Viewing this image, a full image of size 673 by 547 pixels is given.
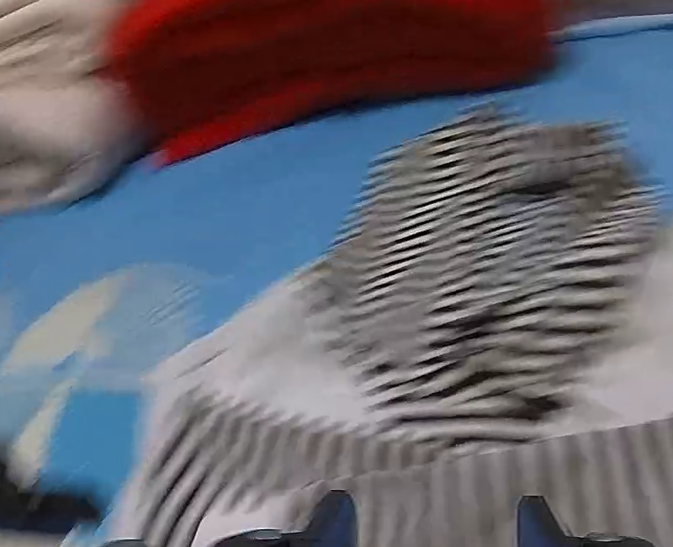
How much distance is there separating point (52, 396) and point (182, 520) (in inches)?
9.32

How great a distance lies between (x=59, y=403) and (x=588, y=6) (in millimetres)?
873

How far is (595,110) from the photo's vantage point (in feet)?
1.968

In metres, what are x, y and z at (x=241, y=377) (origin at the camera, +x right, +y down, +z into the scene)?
(-0.072, 0.076, 0.463)

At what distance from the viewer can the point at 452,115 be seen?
679 mm

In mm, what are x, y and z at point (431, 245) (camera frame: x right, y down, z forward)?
(74, -22, 488)

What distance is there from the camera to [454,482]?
1.057ft

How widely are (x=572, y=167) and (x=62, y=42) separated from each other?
750 mm

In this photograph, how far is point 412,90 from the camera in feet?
2.463

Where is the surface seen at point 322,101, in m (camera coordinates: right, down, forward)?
(-0.022, -0.219, 0.784)

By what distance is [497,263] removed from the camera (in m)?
0.445

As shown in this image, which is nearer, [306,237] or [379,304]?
[379,304]

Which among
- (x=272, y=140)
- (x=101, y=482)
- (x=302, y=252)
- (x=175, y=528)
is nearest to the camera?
(x=175, y=528)

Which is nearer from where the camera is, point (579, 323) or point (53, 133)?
point (579, 323)

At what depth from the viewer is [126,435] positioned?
460mm

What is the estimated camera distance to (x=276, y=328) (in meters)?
0.492

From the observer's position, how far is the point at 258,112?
809 mm

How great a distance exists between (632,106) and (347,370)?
412 millimetres

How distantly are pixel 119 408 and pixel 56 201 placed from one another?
52.7cm

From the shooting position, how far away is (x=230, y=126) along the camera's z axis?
32.51 inches

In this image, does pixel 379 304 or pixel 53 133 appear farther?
pixel 53 133

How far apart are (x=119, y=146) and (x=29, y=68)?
8.10 inches

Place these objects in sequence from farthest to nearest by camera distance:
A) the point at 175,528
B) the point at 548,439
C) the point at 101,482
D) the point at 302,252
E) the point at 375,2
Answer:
the point at 375,2, the point at 302,252, the point at 101,482, the point at 175,528, the point at 548,439
